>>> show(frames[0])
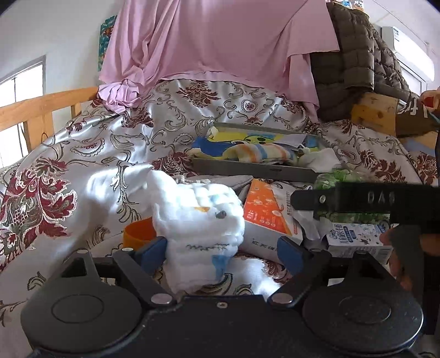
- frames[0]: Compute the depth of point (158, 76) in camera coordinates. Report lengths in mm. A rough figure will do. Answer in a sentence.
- The camera is 914 millimetres from point (158, 76).
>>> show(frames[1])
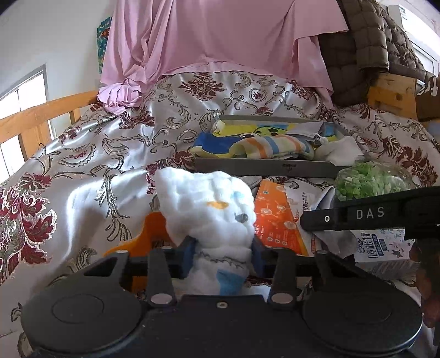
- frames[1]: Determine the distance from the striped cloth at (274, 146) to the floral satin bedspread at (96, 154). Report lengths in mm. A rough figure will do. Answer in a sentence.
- I get 315 millimetres.
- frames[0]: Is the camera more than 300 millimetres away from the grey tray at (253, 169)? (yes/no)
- Yes.
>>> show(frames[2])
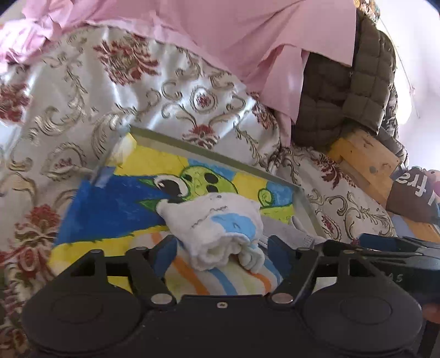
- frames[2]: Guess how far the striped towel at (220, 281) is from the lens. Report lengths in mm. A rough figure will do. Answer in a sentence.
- That's 155 millimetres.
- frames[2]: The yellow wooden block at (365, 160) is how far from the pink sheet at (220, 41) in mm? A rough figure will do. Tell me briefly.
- Roughly 681 millimetres.
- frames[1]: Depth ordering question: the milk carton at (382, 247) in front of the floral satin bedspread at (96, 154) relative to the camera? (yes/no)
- Yes.
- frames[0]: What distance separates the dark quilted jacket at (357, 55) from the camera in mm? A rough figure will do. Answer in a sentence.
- It's 582 millimetres away.
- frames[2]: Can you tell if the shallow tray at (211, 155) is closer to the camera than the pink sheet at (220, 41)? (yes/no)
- Yes.
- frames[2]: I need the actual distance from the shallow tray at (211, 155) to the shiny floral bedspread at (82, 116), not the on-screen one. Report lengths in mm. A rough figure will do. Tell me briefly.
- Approximately 227 millimetres.
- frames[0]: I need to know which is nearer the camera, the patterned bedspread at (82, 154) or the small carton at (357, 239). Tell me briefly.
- Looks like the small carton.
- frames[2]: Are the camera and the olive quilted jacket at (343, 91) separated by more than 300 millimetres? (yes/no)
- Yes.
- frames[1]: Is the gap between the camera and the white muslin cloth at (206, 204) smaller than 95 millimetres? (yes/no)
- No.
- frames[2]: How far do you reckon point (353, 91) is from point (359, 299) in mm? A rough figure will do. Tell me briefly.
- Around 696 millimetres.
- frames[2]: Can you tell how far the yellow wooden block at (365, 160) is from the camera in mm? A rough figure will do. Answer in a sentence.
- I'd estimate 533 millimetres.
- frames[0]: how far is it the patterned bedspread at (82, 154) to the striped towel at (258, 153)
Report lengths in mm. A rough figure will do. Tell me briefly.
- 336 millimetres or so.
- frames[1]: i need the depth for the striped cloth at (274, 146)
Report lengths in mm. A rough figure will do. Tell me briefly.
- About 343 millimetres from the camera.
